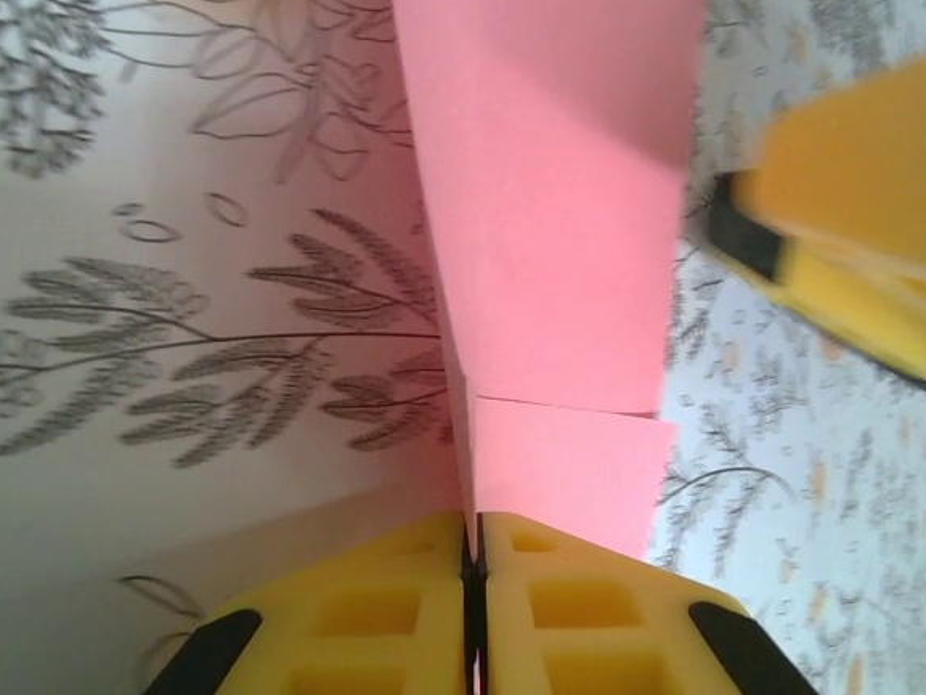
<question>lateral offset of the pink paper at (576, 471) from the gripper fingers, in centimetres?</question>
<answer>2.2 centimetres to the right or so.</answer>
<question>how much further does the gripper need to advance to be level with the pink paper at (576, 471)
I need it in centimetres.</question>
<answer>About 3.6 centimetres.</answer>
